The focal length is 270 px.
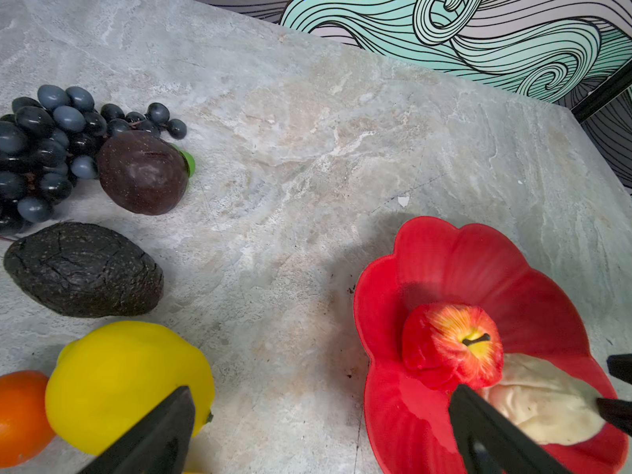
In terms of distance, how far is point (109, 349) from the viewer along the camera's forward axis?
14.3 centimetres

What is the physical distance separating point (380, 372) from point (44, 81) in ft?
1.33

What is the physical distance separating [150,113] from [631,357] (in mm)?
411

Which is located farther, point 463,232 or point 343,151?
point 343,151

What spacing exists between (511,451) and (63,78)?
425 millimetres

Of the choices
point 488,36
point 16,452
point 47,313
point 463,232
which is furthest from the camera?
point 488,36

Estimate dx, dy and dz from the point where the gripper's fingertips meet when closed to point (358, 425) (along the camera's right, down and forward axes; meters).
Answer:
(0.032, 0.087, 0.115)

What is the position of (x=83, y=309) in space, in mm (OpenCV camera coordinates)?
(-144, 42, 167)

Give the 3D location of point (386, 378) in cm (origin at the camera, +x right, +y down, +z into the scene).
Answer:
(5.6, 10.4, 20.6)

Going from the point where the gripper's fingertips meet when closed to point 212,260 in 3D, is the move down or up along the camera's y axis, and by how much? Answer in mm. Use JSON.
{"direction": "up", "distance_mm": 33}

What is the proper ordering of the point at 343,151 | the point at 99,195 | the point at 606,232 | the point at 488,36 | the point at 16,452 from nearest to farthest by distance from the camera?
the point at 16,452, the point at 99,195, the point at 343,151, the point at 606,232, the point at 488,36

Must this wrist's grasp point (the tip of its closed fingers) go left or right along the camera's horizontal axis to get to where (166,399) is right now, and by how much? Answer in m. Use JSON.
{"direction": "left", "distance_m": 0.048}

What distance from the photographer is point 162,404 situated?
8.1 centimetres

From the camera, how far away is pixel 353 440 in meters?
0.20

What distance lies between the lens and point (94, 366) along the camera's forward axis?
0.14 meters

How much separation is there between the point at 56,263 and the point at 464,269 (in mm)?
335

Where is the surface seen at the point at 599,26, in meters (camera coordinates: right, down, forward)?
(0.557, -0.385, 0.519)

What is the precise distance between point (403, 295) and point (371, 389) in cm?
10.4

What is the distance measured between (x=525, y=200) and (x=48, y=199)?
0.57 meters

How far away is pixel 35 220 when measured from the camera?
196mm

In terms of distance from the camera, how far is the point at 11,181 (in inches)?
7.26

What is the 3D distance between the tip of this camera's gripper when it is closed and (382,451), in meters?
0.11

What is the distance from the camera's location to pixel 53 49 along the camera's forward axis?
294 millimetres

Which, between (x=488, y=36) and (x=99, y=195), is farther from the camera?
(x=488, y=36)

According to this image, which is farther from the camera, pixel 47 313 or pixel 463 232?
pixel 463 232

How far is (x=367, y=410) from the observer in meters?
0.17

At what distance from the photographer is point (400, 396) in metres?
0.22
